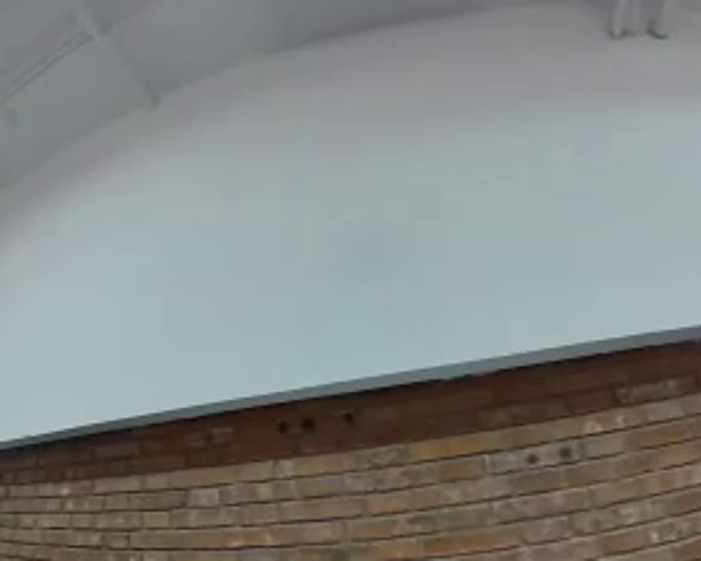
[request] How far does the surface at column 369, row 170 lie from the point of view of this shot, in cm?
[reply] 127.6 cm.
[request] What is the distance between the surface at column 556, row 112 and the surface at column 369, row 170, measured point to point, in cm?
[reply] 65.7 cm.
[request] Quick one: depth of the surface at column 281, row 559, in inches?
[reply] 33.2 in.
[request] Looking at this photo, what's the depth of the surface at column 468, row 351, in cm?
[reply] 86.3 cm.
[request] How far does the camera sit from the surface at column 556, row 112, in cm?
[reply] 122.5 cm.
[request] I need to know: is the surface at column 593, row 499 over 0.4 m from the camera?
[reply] Yes.
